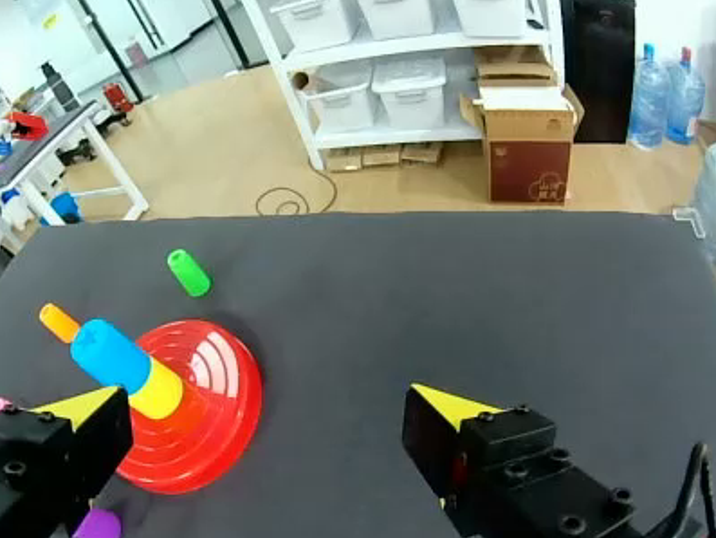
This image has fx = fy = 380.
The real-world distance between pixel (219, 74) and pixel (383, 83) is approximately 2.89 m.
In terms of distance to the camera, between pixel (329, 434) and pixel (44, 127) the larger belongs to pixel (44, 127).
Pixel (2, 206) and pixel (184, 102) are 2.09 m apart.
Between pixel (2, 206) and pixel (549, 78), the one lying at greater depth is pixel (2, 206).
The camera sees pixel (184, 102) at a depth of 3.21 m.
Pixel (383, 83) is at a depth of 1.43 m.
The range from the camera to pixel (219, 74) is 3.49 m.
